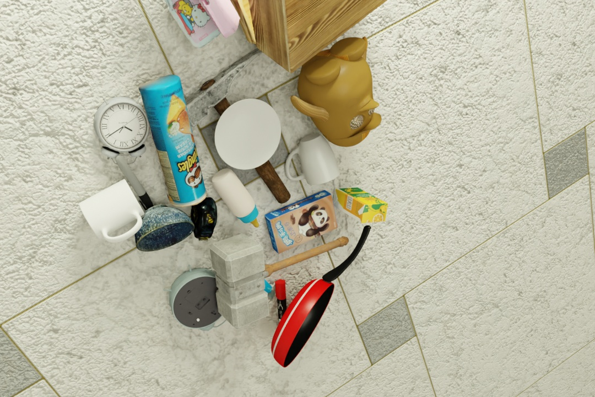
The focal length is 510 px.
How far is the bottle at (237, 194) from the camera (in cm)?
101.1
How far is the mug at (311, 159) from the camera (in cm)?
103.7
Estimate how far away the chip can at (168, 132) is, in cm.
89.5
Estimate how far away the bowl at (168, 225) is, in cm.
95.3
